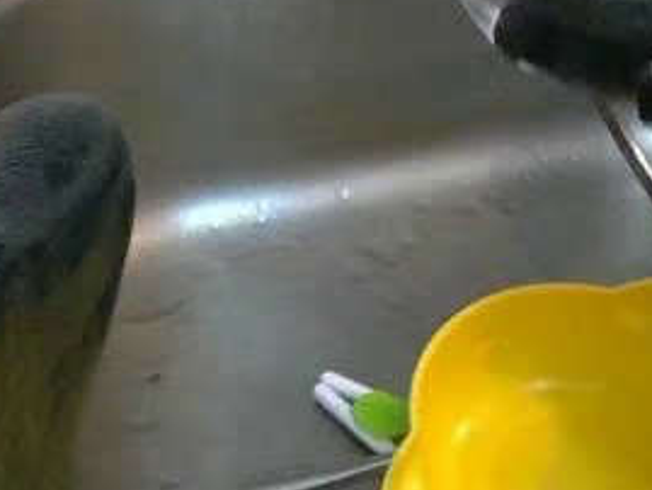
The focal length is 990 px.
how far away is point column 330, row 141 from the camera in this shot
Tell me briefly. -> Roughly 48.9 cm from the viewpoint.
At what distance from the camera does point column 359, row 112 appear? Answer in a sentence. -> The depth is 48.6 cm.
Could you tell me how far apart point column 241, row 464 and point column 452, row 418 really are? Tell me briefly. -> About 8.3 cm, straight-line.
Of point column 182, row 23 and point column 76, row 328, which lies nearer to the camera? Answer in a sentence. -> It's point column 76, row 328.
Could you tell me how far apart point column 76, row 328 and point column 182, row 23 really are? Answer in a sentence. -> It comes to 36.2 cm.
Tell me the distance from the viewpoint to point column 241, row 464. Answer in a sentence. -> I'd estimate 38.0 cm.
